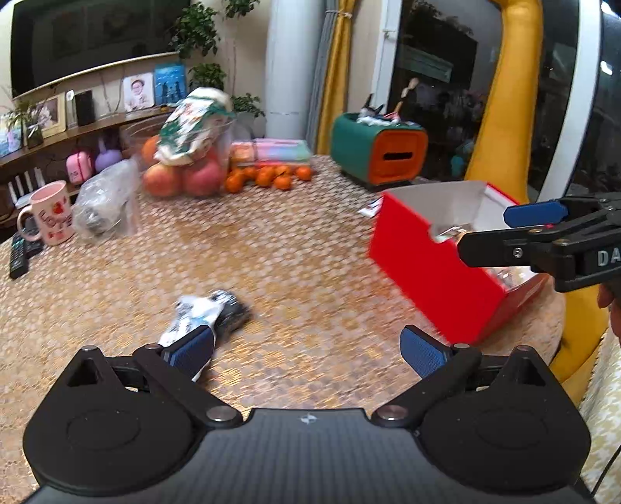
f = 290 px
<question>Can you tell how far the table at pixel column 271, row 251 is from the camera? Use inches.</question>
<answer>Roughly 16.8 inches.</answer>
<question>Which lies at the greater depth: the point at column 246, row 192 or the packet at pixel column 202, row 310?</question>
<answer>The point at column 246, row 192.</answer>
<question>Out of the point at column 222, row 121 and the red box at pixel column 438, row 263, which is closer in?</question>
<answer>The red box at pixel column 438, row 263.</answer>
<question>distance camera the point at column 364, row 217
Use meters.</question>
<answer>Roughly 0.534 meters.</answer>
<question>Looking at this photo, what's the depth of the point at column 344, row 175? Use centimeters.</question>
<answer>Roughly 68.7 centimeters.</answer>
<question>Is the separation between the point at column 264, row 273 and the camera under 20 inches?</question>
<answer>Yes.</answer>
